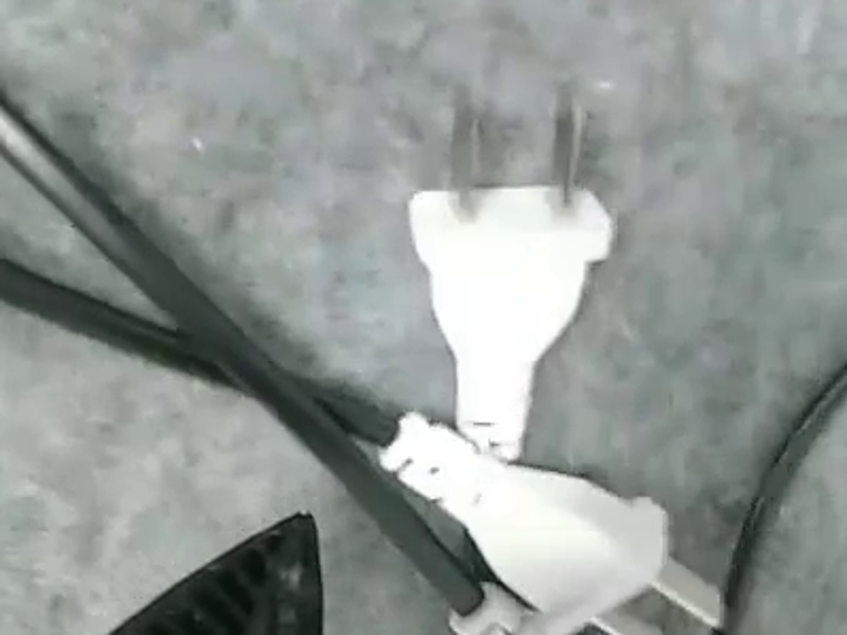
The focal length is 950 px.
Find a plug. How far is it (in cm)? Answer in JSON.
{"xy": [510, 255], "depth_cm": 12.2}
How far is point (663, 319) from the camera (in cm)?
12.9
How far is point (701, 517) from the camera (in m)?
0.14
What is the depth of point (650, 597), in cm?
14.7
